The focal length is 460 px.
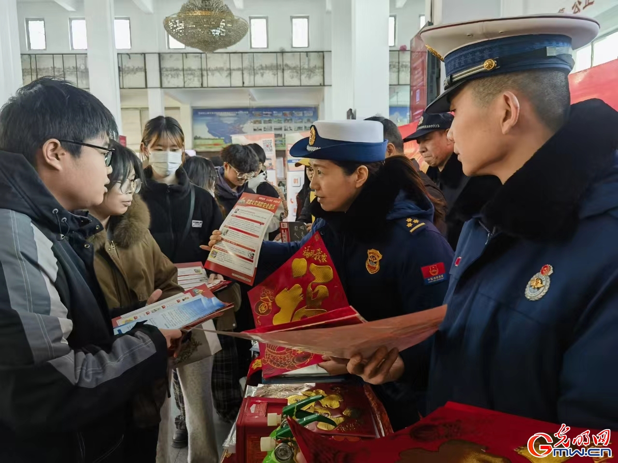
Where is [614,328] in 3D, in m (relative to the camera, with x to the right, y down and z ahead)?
(0.48, 0.15, 0.72)

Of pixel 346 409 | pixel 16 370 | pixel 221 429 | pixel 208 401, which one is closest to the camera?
pixel 16 370

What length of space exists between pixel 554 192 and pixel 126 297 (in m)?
1.69

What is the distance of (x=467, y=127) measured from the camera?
1.03 meters

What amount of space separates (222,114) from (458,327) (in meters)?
16.9

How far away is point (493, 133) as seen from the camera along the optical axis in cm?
99

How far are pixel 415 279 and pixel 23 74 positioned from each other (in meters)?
17.3

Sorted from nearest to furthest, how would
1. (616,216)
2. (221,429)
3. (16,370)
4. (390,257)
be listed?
(616,216) < (16,370) < (390,257) < (221,429)

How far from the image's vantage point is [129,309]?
5.40ft

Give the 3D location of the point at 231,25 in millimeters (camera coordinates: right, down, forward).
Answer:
(-1431, -3789, 8500)

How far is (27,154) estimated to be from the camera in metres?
1.20

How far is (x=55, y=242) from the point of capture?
1168 mm

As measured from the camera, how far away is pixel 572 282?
31.3 inches

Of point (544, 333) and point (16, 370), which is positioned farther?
point (16, 370)

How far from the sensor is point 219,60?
14.8 m

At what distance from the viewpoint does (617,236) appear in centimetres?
78

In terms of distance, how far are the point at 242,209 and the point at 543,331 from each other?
142cm

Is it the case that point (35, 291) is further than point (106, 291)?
No

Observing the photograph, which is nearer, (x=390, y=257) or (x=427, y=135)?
(x=390, y=257)

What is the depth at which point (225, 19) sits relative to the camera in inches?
324

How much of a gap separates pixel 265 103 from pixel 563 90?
16935 millimetres

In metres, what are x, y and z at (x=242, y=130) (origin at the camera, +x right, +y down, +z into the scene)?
(-2.44, -3.72, 17.02)

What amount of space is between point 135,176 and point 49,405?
4.53 ft
